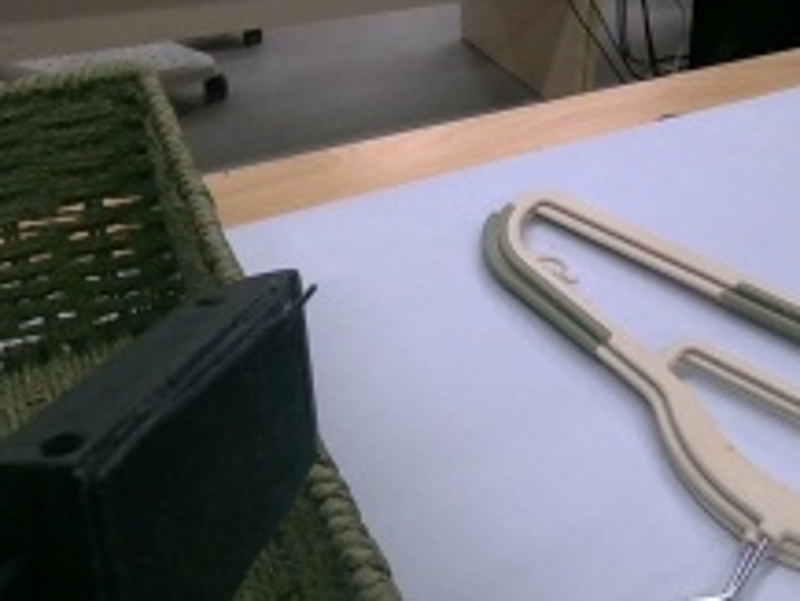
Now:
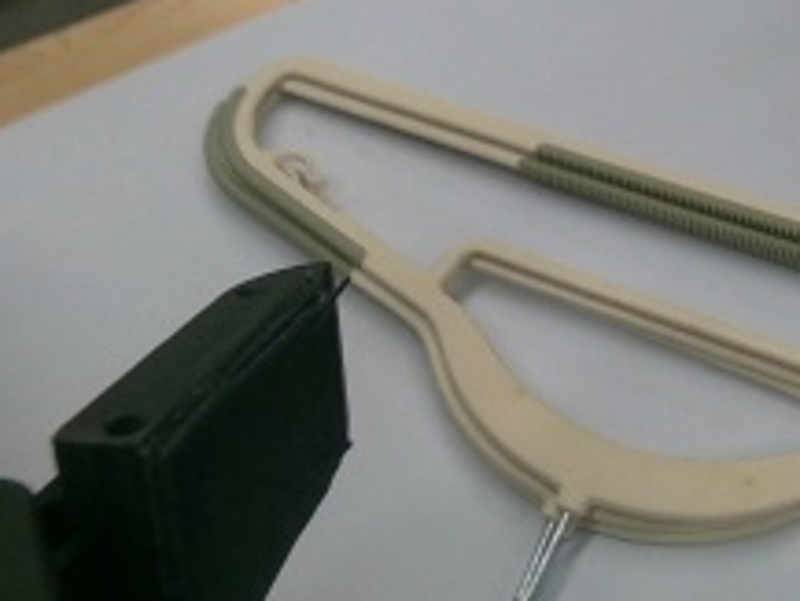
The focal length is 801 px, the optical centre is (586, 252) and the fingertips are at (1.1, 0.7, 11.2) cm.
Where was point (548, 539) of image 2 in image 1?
[750, 556]
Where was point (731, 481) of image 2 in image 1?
out of view
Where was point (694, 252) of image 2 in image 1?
out of view
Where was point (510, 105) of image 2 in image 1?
[710, 253]
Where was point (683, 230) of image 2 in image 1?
out of view
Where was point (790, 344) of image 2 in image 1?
out of view
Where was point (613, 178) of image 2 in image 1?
[794, 315]
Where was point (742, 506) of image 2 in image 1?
out of view
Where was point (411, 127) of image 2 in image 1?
[636, 254]
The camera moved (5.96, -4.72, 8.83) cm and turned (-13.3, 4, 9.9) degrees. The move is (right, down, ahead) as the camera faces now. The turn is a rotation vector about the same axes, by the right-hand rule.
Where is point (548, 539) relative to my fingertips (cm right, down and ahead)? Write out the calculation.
In image 1: (750, 556)
Lens distortion: small
Corrected for the turn = (750, 556) rotated by (13.3, -4, -9.9) degrees = (716, 330)
Shift in y = 330 - 539 = -209 px
Pixels from centre = 330 - 252 = 78 px
Depth = (focal length × move down - pixels from centre × move ahead) / shift = (801 × (-4.72) - 78 × 8.83) / (-209) = (-3780.72 - 688.74) / (-209) = -4469.46 / (-209) = 21.4 cm
Right of the camera = (x - centre x) × depth / focal length = (548 - 586) × 21.4 / 801 = -1.0 cm
Down from the camera = (y - centre y) × depth / focal length = (539 - 252) × 21.4 / 801 = 7.7 cm
Offset = (right, down, depth) - fingertips = (-1.0, 7.7, 21.4) - (1.1, 0.7, 11.2) = (-2.1, 7.0, 10.2) cm
Would the fingertips close on that exact spot? no
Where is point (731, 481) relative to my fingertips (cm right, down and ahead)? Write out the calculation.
In image 1: out of view, so can't triangulate
Depth ≈ 22.6 cm
Right of the camera = (x - centre x) × depth / focal length = (731 - 586) × 22.6 / 801 = 4.1 cm
Down from the camera = (y - centre y) × depth / focal length = (481 - 252) × 22.6 / 801 = 6.5 cm
Offset = (right, down, depth) - fingertips = (4.1, 6.5, 22.6) - (1.1, 0.7, 11.2) = (3.0, 5.8, 11.4) cm
Would the fingertips close on that exact spot? no
